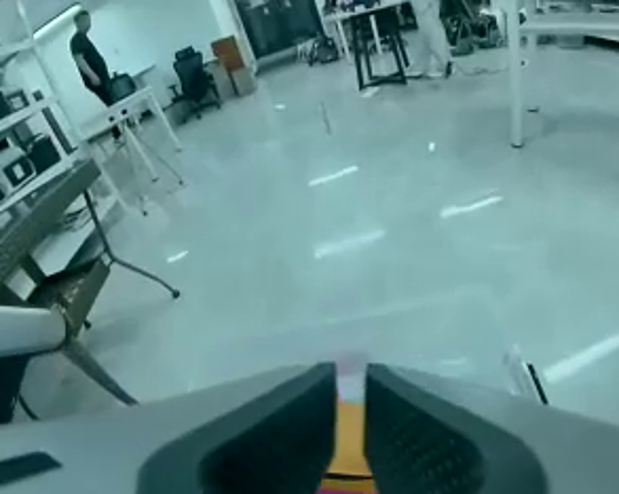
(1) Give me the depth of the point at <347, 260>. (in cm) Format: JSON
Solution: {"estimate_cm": 116.5}
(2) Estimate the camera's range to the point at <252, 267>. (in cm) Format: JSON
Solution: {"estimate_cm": 134.9}
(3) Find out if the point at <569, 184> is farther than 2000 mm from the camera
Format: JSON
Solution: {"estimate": false}
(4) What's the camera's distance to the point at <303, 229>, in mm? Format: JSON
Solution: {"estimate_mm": 1425}
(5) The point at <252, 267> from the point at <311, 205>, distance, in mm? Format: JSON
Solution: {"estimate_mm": 424}
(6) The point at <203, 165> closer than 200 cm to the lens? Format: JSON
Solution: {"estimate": false}
